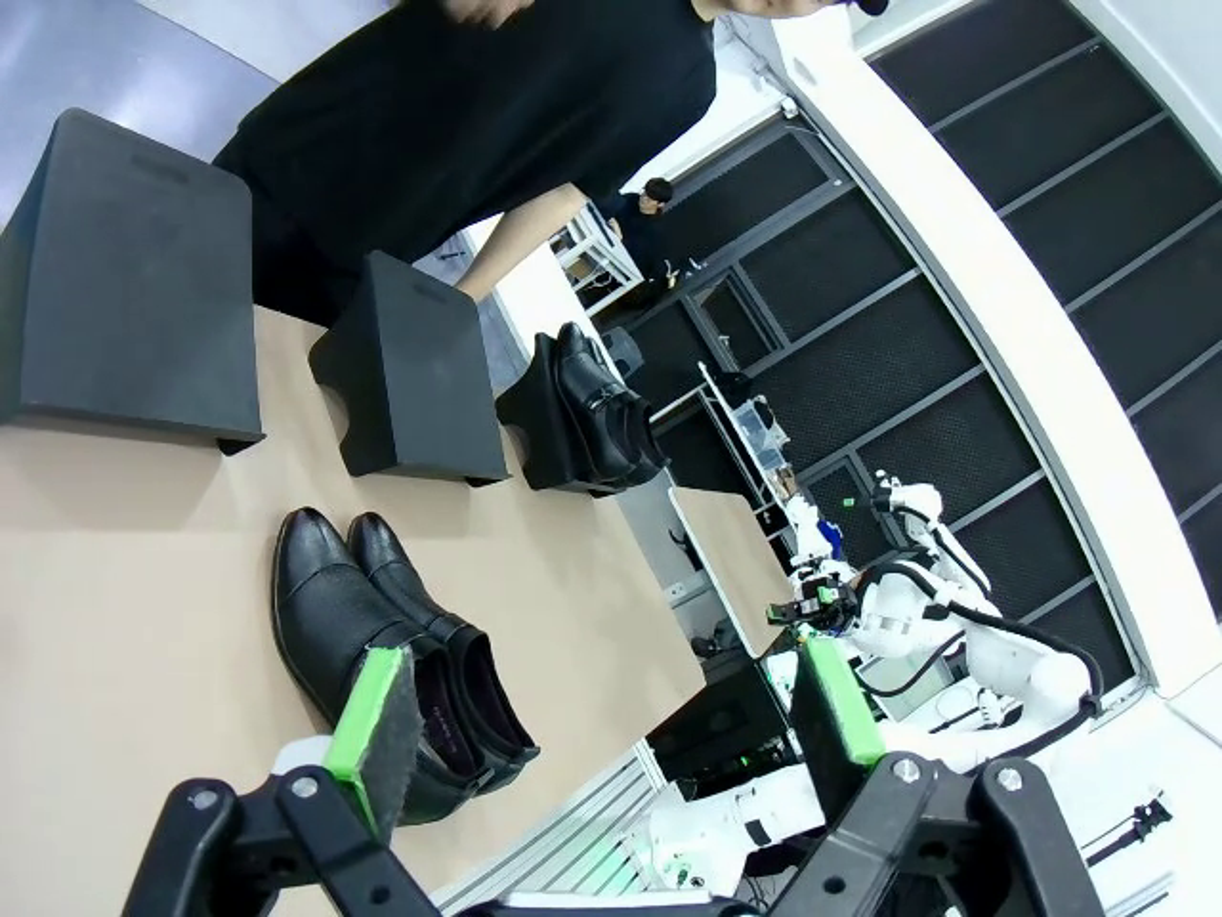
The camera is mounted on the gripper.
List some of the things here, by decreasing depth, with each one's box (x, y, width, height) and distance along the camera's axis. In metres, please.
1. black leather shoe: [622, 392, 48, 95], 1.105 m
2. black leather shoe: [554, 323, 82, 160], 1.041 m
3. black plastic step stool: [496, 332, 126, 165], 1.017 m
4. black plastic step stool: [309, 252, 201, 233], 0.703 m
5. black leather shoe: [349, 514, 189, 281], 0.525 m
6. black leather shoe: [271, 508, 220, 315], 0.488 m
7. black plastic step stool: [0, 109, 263, 344], 0.399 m

